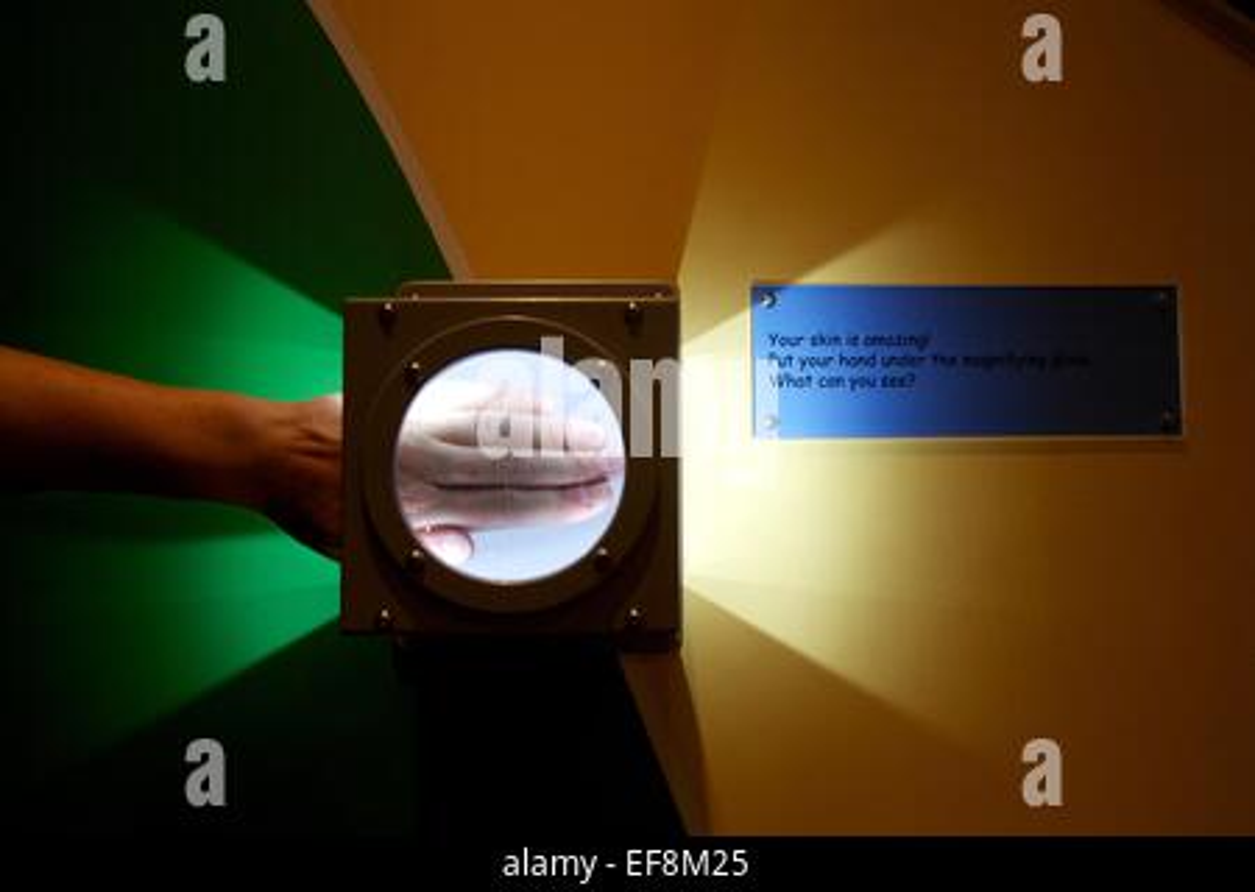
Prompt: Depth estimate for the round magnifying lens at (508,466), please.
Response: about 88.8 centimetres

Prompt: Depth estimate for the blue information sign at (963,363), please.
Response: about 100.1 centimetres

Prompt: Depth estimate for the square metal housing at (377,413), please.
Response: about 89.0 centimetres

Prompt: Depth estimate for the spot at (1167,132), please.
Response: about 101.2 centimetres

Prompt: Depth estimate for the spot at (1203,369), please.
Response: about 100.7 centimetres

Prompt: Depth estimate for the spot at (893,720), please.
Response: about 99.1 centimetres

